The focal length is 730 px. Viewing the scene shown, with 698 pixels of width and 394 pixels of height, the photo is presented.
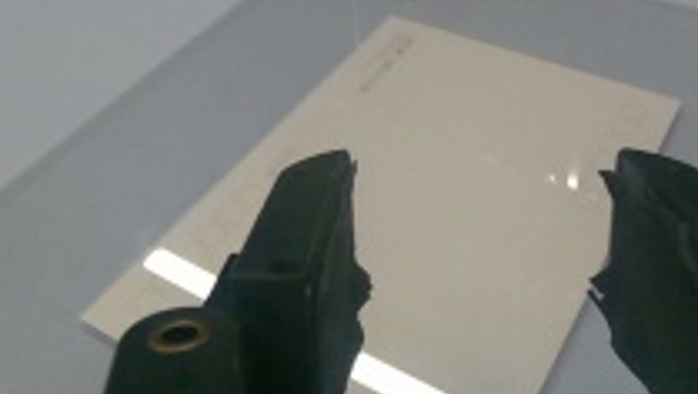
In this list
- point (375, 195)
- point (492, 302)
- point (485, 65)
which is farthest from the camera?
point (485, 65)

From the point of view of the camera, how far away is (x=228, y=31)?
1.102ft

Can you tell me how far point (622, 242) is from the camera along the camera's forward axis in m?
0.092

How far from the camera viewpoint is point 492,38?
0.315 m

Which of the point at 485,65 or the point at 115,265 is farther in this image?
the point at 485,65

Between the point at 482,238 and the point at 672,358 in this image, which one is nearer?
the point at 672,358

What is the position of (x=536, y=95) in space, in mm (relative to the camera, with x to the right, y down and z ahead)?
(76, -41, 286)

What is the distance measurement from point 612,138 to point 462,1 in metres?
0.110

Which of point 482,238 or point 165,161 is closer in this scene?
point 482,238

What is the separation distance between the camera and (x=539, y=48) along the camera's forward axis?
30.6 centimetres

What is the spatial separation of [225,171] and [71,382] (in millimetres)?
89

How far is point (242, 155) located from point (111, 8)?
0.132 metres

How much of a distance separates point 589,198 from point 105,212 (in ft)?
0.558

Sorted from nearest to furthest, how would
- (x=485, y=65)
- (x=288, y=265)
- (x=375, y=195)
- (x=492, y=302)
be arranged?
(x=288, y=265), (x=492, y=302), (x=375, y=195), (x=485, y=65)

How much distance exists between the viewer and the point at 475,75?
0.299 metres

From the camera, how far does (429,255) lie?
0.781 ft

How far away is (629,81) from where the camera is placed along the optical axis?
11.26 inches

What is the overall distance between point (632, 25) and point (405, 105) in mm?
114

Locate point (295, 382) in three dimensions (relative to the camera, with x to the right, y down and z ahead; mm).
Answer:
(-5, 18, 72)

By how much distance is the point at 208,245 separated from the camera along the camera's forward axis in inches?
9.86

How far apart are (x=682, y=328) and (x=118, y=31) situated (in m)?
0.317

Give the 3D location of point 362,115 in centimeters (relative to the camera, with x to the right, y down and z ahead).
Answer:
(0.6, -3.3, 28.8)

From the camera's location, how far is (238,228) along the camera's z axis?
0.831ft
